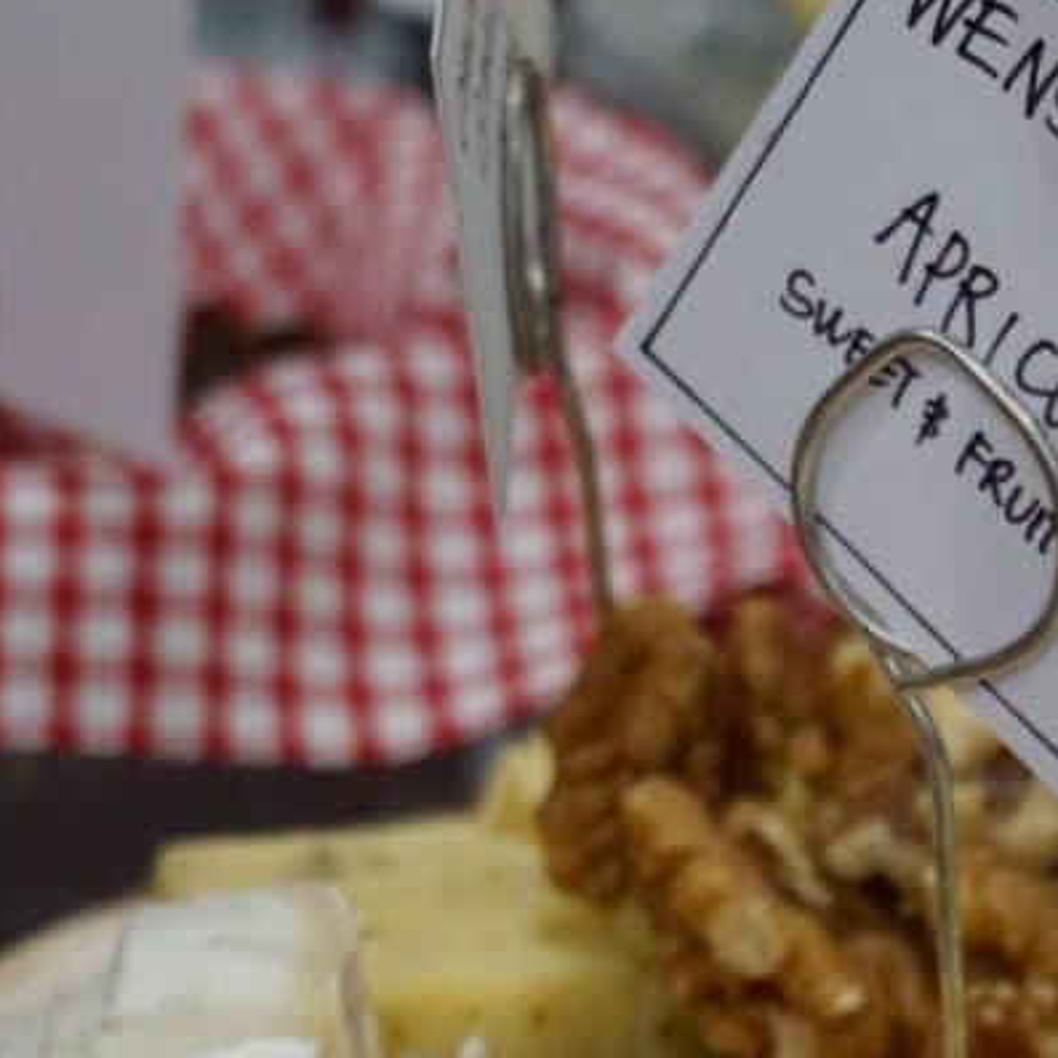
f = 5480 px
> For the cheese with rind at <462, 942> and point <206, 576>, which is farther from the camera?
point <206, 576>
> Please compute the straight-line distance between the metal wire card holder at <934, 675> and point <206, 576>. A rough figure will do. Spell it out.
twenty-four centimetres
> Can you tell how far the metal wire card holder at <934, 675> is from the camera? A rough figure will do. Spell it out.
fifty-four centimetres
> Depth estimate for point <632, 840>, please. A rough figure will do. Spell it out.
sixty-one centimetres
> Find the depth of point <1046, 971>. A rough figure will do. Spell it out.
sixty centimetres
